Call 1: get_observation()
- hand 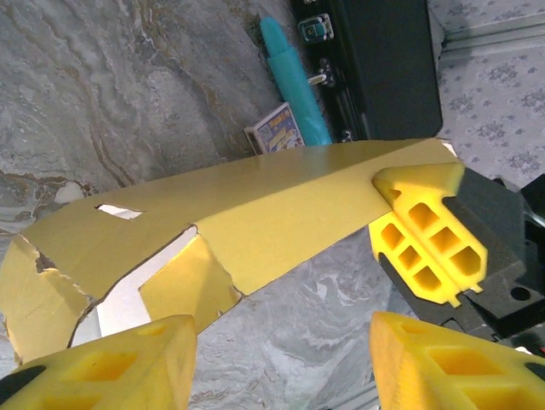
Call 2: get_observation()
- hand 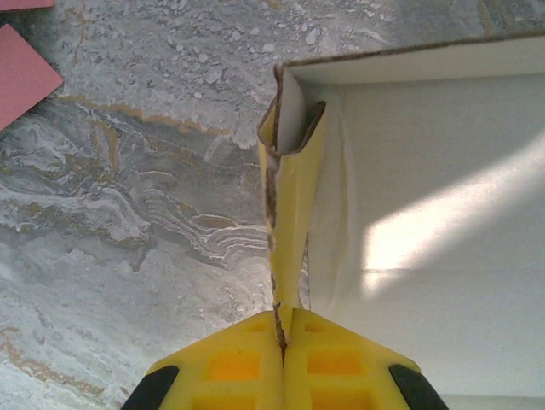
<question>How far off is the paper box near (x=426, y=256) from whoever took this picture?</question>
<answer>The depth is 12.5 cm.</answer>
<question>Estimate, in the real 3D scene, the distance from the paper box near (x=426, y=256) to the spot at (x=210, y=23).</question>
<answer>It's about 11.7 cm.</answer>
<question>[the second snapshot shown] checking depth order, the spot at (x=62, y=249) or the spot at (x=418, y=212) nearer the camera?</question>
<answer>The spot at (x=418, y=212) sits closer.</answer>
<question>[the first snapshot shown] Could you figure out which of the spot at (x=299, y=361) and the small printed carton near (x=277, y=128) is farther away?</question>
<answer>The spot at (x=299, y=361) is the farther one.</answer>
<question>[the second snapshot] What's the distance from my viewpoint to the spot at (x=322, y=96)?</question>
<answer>I'd say 11.5 cm.</answer>
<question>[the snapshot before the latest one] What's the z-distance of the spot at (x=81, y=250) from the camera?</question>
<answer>It's roughly 12.1 cm from the lens.</answer>
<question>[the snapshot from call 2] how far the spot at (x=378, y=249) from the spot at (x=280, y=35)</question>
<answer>Close to 8.5 cm.</answer>
